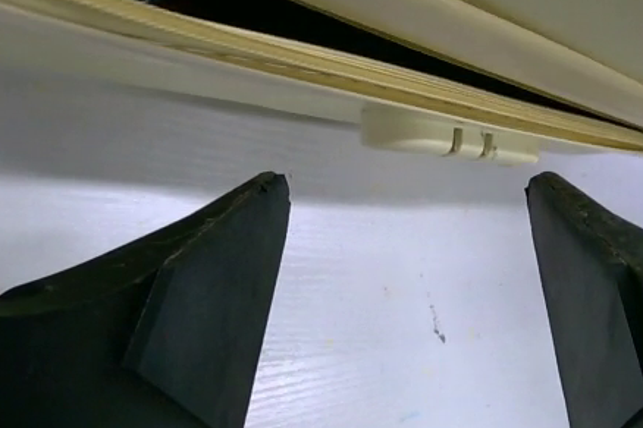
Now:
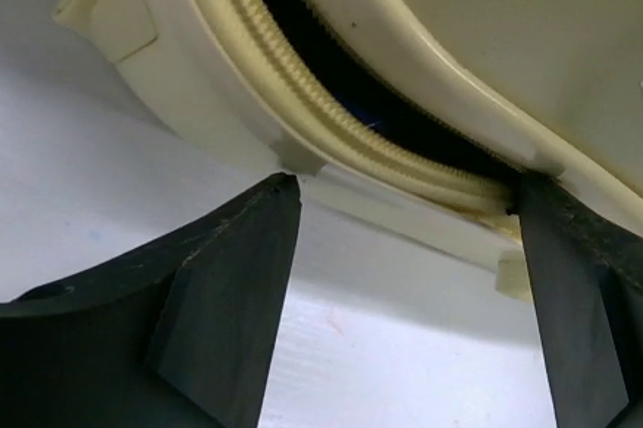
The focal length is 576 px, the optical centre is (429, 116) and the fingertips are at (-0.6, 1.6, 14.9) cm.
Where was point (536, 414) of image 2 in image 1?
[474, 264]
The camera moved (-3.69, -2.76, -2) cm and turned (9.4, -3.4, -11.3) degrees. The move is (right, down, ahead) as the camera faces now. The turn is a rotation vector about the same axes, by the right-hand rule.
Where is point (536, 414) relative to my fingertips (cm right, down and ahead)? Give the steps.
Same point in image 1: (474, 264)
Lens distortion: small
With the camera's turn undone = (474, 264) rotated by (-9.4, 3.4, 11.3) degrees = (471, 381)
Shift in x = 471 - 536 = -65 px
Pixels from centre = 471 - 429 = 42 px
Depth = (focal length · move right - pixels from centre · move ahead) / shift = (576 · (-3.69) - 42 · (-2)) / (-65) = (-2125.44 - (-84)) / (-65) = -2041.44 / (-65) = 31.4 cm
Right of the camera ≈ 6.0 cm
Down from the camera ≈ 16.4 cm
From the fingertips = (right, down, depth) - fingertips = (6.0, 16.4, 31.4) - (-0.6, 1.6, 14.9) = (6.6, 14.8, 16.5) cm
If I closed now, would that point be between the fingertips? no
